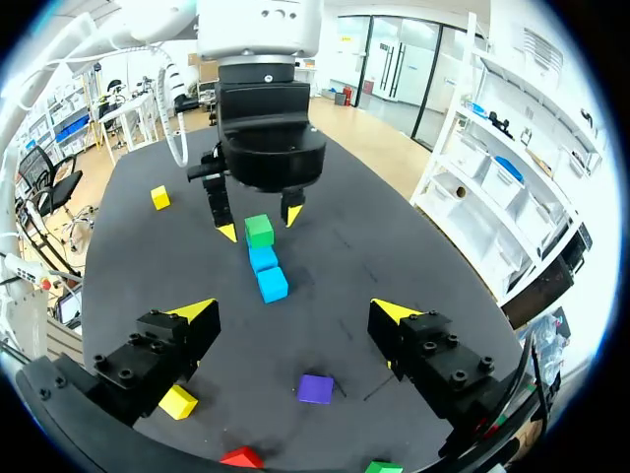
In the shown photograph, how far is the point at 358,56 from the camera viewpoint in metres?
2.909

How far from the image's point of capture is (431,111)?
2438 millimetres

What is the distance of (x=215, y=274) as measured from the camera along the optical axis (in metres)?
0.266

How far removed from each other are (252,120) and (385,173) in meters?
2.080

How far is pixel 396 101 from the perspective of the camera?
293.4cm

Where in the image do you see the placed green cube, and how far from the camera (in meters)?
(258, 232), 0.252 meters

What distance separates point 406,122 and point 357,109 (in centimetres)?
108.0

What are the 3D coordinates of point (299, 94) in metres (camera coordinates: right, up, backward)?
(-0.002, 0.102, -0.133)

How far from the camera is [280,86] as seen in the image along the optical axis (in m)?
0.124

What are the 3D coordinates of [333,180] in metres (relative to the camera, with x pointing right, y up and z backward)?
(0.068, 0.107, -0.445)

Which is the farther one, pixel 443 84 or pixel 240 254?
pixel 443 84

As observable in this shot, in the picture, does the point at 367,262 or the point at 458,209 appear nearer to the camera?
the point at 367,262

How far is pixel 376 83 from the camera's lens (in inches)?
119.17

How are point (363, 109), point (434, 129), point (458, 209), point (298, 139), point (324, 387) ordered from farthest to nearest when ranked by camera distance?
point (363, 109), point (434, 129), point (458, 209), point (324, 387), point (298, 139)

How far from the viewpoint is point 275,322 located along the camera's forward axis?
0.233 meters

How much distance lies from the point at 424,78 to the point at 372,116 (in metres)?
1.383

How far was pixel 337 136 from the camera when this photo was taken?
8.044ft

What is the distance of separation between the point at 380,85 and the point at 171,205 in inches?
162.69
